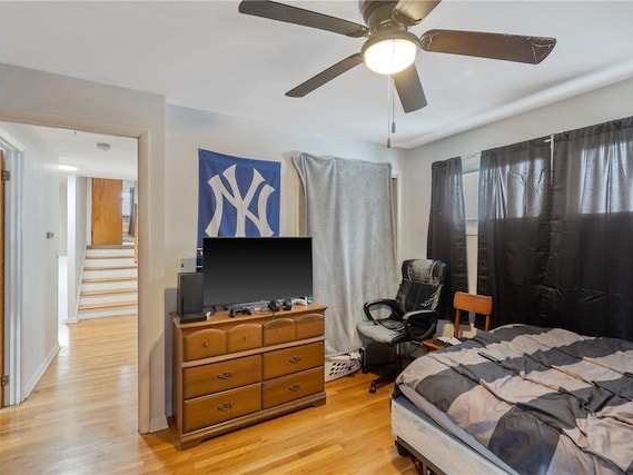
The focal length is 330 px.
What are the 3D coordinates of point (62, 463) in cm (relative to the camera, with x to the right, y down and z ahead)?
(-156, 139, 205)

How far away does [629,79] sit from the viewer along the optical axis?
2.17 m

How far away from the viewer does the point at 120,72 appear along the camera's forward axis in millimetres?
2144

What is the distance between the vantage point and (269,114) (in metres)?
2.89

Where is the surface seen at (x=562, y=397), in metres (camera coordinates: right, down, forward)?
(1.13, 0.74, 1.47)

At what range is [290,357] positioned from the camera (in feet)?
8.62

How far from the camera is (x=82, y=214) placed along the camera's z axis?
21.7ft

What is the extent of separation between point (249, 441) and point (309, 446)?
423mm

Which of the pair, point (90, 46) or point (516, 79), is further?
point (516, 79)

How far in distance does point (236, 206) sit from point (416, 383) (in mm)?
2002

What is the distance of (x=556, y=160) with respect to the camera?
2498mm

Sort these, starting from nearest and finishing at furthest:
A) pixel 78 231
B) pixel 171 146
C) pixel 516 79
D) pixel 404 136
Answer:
pixel 516 79, pixel 171 146, pixel 404 136, pixel 78 231

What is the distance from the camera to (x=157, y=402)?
2437 millimetres

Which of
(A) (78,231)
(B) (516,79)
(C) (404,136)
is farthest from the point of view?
(A) (78,231)

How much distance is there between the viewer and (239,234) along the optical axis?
2.93 meters

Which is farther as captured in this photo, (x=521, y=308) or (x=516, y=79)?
(x=521, y=308)

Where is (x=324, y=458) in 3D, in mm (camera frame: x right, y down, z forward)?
(51, 1405, 2068)

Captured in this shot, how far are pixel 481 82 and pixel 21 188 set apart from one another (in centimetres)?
375

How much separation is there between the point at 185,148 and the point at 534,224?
2933 mm

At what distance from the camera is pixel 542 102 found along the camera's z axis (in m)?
2.58

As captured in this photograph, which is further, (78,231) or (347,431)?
(78,231)

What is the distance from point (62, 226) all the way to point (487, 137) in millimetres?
5882

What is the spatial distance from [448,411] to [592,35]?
6.97 ft
